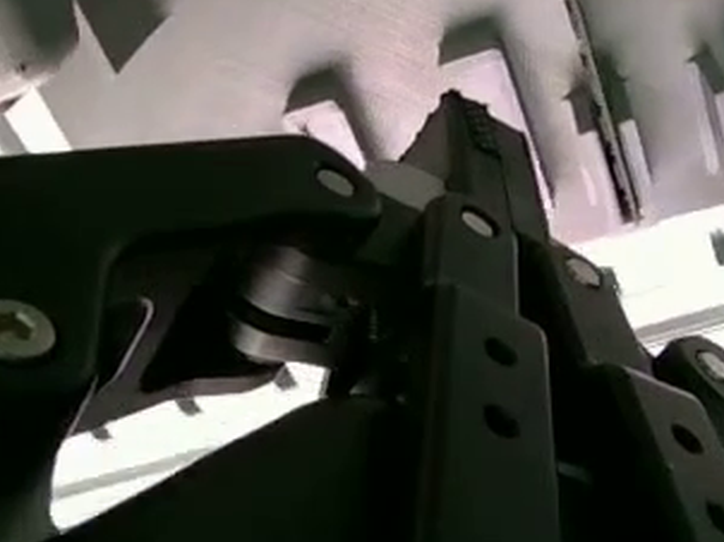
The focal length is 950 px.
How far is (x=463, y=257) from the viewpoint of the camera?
4.50 inches

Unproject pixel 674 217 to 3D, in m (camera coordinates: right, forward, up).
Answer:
(0.095, 0.284, 0.016)

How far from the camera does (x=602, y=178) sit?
0.832ft

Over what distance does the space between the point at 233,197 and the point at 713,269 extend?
0.762 feet

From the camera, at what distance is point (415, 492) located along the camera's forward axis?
77 mm

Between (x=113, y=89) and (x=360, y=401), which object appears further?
(x=113, y=89)

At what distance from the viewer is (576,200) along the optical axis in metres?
0.283

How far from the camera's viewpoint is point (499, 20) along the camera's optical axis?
0.254 m

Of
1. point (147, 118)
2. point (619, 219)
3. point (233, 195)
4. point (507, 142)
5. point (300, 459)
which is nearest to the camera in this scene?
point (300, 459)

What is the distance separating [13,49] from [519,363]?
7.7 cm

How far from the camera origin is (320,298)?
0.115 m

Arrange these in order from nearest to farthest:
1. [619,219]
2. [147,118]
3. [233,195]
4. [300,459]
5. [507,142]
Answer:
[300,459] < [233,195] < [507,142] < [619,219] < [147,118]

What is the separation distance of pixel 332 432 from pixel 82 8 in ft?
0.563

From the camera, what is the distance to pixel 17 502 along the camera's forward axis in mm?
79

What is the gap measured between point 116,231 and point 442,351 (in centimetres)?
3.4

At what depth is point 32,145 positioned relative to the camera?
0.301 m

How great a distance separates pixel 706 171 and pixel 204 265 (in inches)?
8.19

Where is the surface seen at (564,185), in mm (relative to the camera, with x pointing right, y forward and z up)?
(60, 280, 25)

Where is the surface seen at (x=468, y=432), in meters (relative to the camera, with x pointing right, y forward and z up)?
(0.009, 0.083, -0.014)

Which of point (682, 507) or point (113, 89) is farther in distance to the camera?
point (113, 89)

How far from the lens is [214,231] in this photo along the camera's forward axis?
102 mm

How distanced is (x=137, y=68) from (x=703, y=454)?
21.7 centimetres

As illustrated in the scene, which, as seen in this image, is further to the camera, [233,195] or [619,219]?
[619,219]
